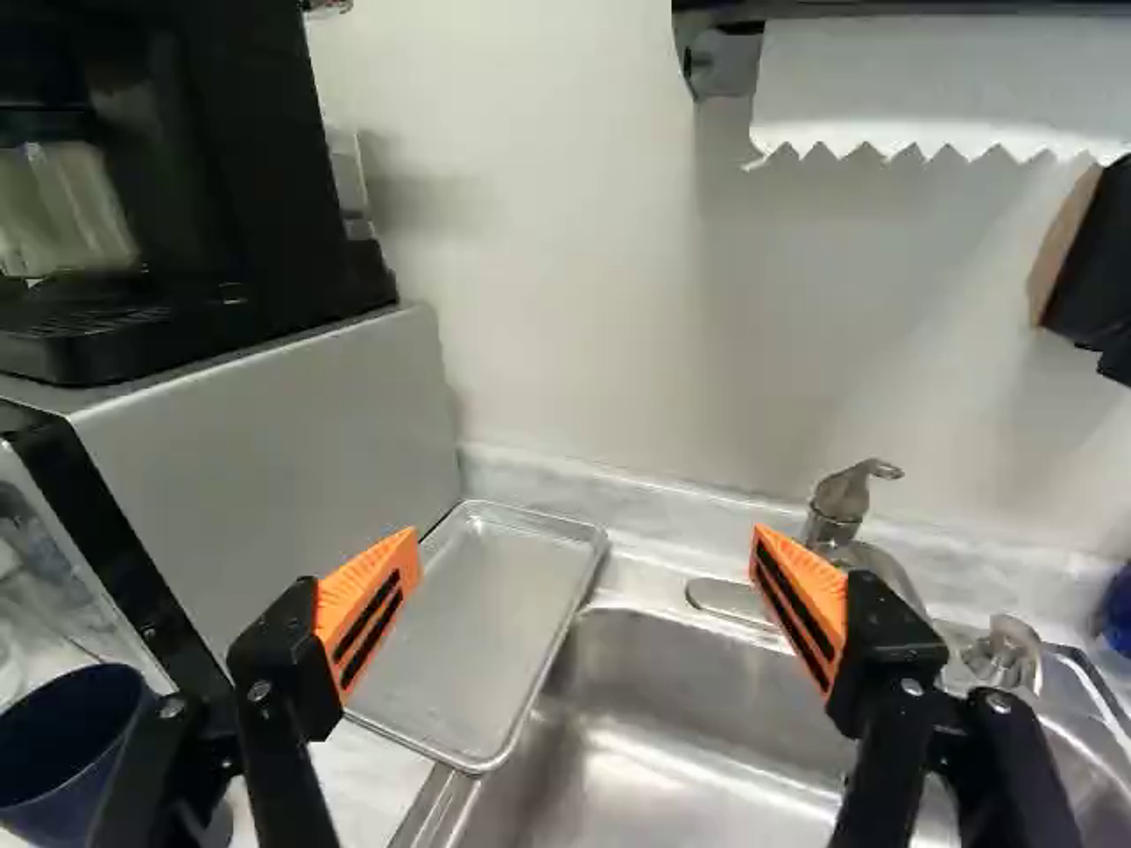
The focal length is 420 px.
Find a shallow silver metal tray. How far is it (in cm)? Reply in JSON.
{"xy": [453, 681], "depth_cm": 40.2}
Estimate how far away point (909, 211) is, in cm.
36.0
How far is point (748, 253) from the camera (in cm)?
41.6
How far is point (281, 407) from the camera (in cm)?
32.7
